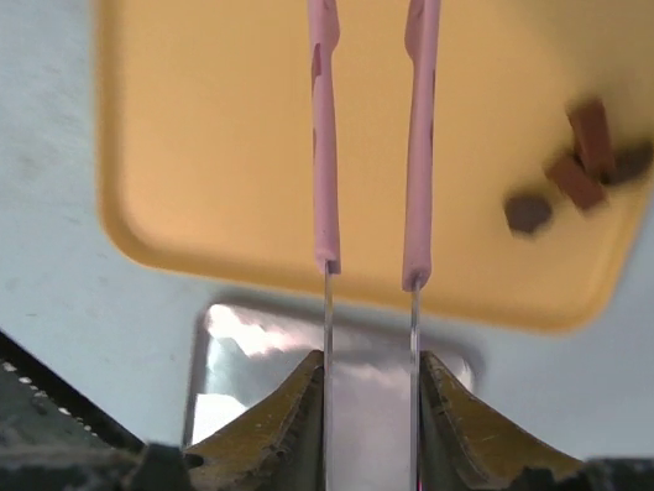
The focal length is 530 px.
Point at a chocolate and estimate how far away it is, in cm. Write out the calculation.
Position in the image: (527, 207)
Endpoints: (505, 213), (552, 213)
Size in pixels = 552 − 505 = 47 px
Real size ≈ 2.6 cm
Distance from the camera = focal length × real size ÷ size in pixels = 530 × 2.6 ÷ 47 = 29.3 cm
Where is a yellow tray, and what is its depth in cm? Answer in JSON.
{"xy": [203, 71], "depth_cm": 28.4}
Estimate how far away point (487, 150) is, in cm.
30.0
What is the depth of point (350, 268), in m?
0.329
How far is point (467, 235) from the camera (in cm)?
32.0
